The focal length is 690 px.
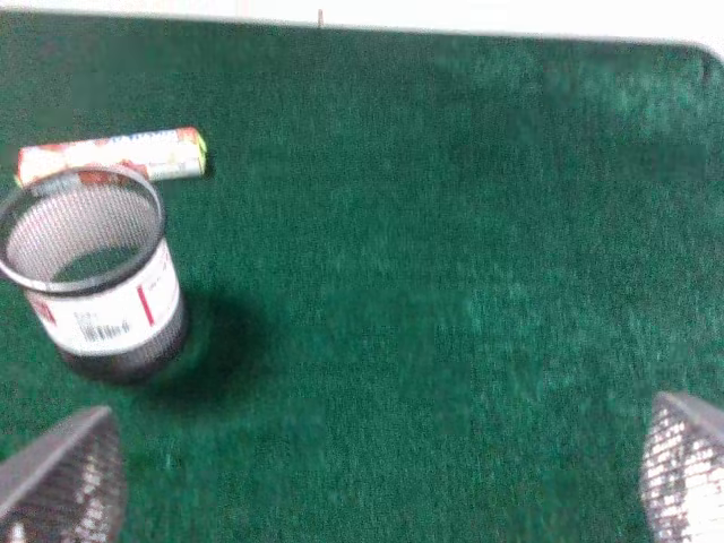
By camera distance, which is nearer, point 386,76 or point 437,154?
point 437,154

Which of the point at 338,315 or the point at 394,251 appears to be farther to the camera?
the point at 394,251

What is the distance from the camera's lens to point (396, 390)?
421mm

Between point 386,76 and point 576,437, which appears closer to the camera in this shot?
point 576,437

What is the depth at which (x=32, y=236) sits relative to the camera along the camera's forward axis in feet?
1.29

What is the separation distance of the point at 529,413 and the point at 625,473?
0.199ft

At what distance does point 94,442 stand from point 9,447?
1.107 ft

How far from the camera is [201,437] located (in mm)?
398

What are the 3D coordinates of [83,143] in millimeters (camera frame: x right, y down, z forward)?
(-206, -95, 510)

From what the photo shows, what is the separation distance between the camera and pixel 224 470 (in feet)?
1.27

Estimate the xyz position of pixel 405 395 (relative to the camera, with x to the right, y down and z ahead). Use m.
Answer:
(0.025, 0.075, 0.420)

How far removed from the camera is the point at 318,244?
489 mm

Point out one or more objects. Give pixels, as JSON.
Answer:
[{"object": "mesh cup", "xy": [96, 273]}]

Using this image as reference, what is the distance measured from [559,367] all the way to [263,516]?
20.2cm

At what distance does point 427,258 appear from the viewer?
19.13 inches

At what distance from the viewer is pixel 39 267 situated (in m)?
0.40

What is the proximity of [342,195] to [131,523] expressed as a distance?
10.48 inches

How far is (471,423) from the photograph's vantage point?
16.17 inches
